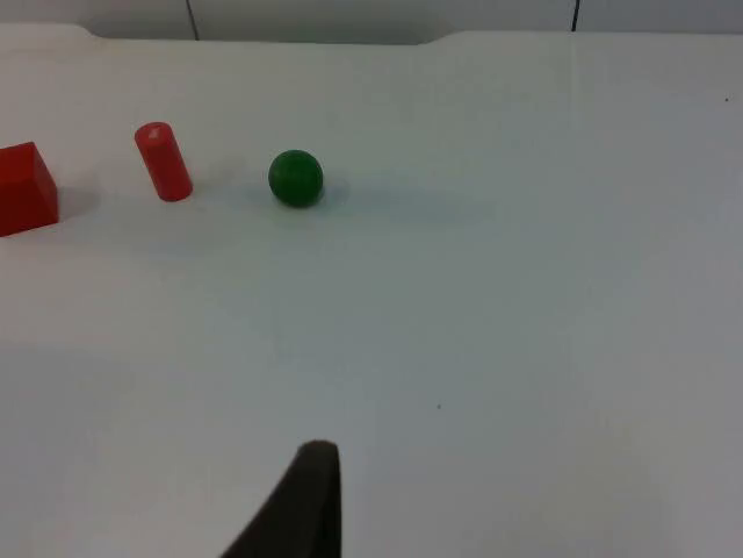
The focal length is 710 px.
How about the cylinder at (153, 138), does it exceed 0.01 metres across? (Y/N) Y
the green ball at (295, 173) how wide
I need it in m. 0.042 metres
Sanity check: how long is the cylinder at (153, 138) really in m? 0.065 metres
How far into the scene is the cylinder at (153, 138), counting from the camera in m? 0.548 metres
